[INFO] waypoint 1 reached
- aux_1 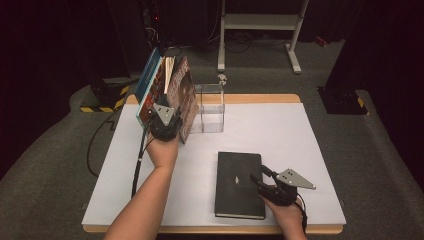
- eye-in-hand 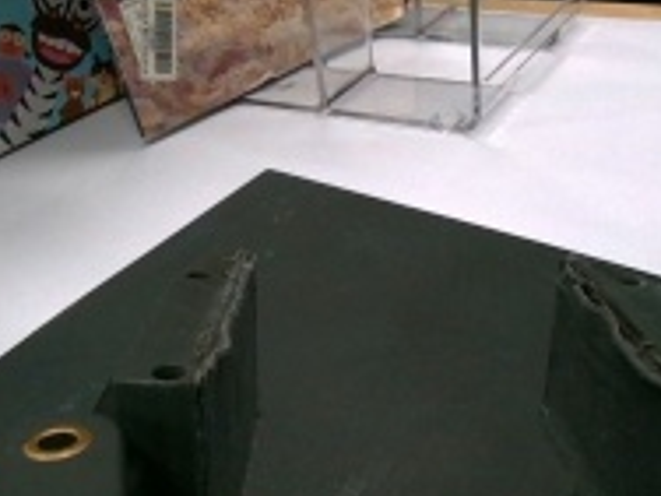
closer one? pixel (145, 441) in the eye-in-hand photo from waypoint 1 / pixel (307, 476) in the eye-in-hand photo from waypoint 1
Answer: pixel (145, 441) in the eye-in-hand photo from waypoint 1
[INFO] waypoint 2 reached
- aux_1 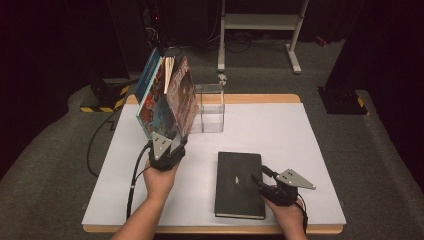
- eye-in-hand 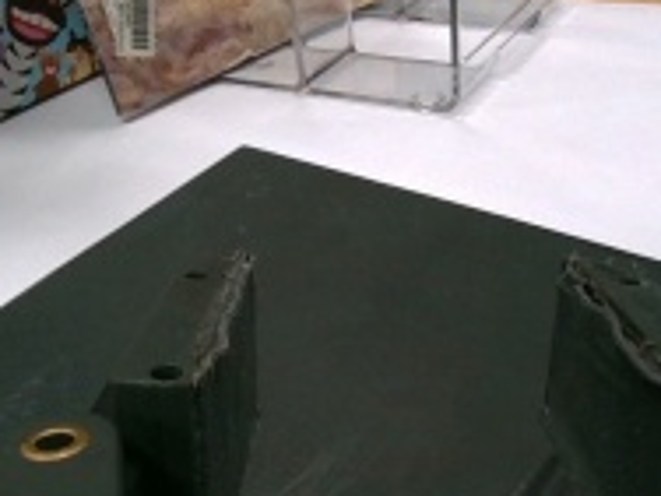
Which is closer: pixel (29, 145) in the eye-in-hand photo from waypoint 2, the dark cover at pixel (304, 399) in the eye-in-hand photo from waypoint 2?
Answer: the dark cover at pixel (304, 399) in the eye-in-hand photo from waypoint 2
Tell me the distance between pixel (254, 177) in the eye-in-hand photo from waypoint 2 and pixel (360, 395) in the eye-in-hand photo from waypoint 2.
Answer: 0.097 metres
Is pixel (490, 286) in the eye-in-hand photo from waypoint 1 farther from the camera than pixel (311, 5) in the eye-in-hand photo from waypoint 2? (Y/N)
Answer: N
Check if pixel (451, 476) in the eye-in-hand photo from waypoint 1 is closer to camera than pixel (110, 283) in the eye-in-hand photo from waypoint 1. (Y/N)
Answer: Y
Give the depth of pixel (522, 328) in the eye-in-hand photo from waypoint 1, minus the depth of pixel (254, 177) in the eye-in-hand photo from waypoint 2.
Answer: -0.060 metres
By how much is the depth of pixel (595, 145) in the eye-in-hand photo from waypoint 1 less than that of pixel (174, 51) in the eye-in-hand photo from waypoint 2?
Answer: 0.059 metres
